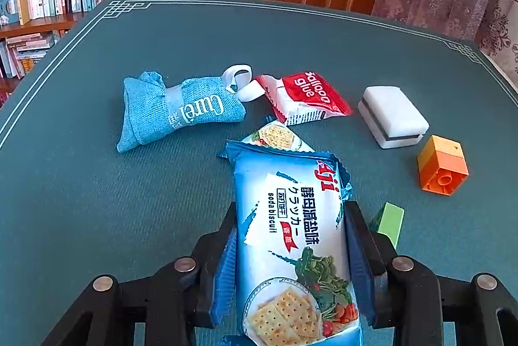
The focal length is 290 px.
Between the claim that the blue cracker packet at <298, 313> is further left than the orange block at <440, 163> and the claim that the orange block at <440, 163> is further left than the blue cracker packet at <298, 313>, which is correct, the first claim or the second claim? -> the first claim
If the image is revealed gradually from the bottom up, which of the orange block at <440, 163> or the blue cracker packet at <298, 313> appears first? -> the blue cracker packet
Should someone behind the camera, looking the same way, grab the white block at <391, 116> with their left or right hand to avoid reaching across their body? -> right
Would a gripper entering from the right border of the photo reach the white block at <391, 116> sooner than one entering from the left border? -> yes
Passing an item from the spot of the orange block at <440, 163> to the spot of the blue cracker packet at <298, 313>, which image direction does it move: right or left? -> left
